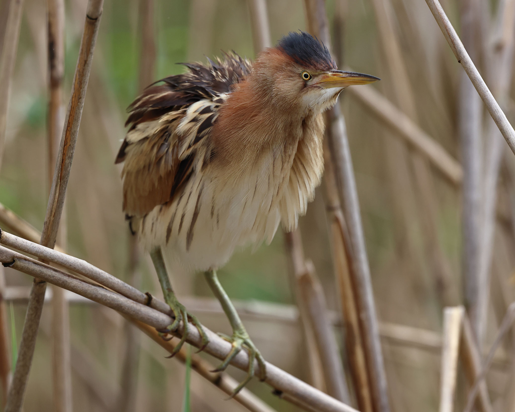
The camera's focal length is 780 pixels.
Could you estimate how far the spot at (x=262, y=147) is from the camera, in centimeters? 53.1
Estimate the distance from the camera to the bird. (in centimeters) 53.4
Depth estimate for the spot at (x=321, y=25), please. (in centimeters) 57.0
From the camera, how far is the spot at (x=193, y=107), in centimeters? 54.3
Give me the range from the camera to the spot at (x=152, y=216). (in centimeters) 58.3
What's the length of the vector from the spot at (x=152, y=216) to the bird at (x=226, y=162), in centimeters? 8.5
